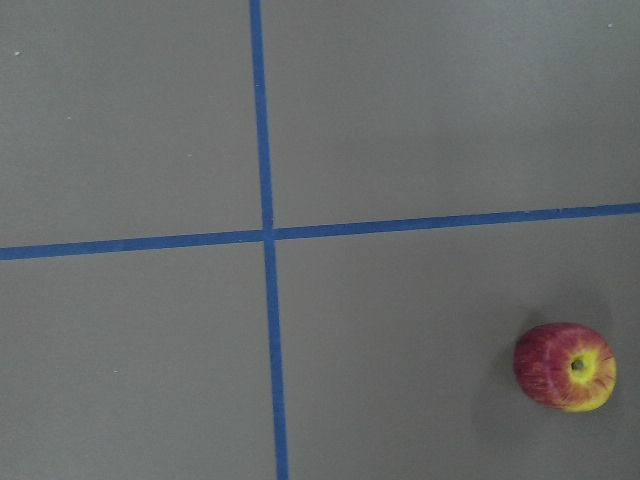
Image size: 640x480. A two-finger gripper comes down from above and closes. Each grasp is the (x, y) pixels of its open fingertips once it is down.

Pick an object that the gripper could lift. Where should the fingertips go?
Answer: [[543, 416], [571, 311]]

